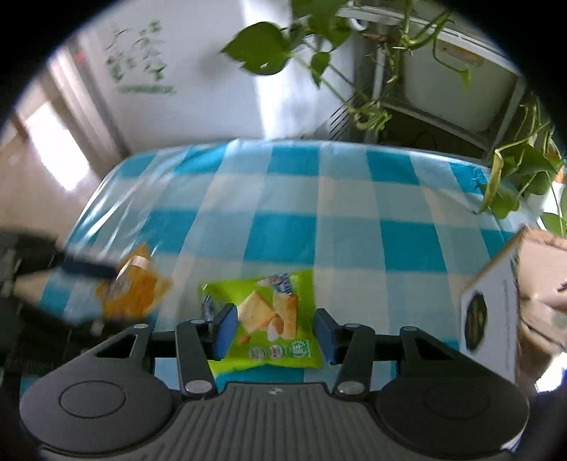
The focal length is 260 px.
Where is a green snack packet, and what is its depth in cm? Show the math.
Location: (276, 306)
Endpoints: (254, 278), (264, 364)
Size in pixels = √((264 − 254)² + (364 − 278)²) = 87 px
True size ≈ 5.4 cm
Depth = focal length × true size ÷ size in pixels = 260 × 5.4 ÷ 87 = 16.1 cm
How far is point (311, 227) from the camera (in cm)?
22.1
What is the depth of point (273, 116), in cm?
28.6
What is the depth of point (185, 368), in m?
0.063
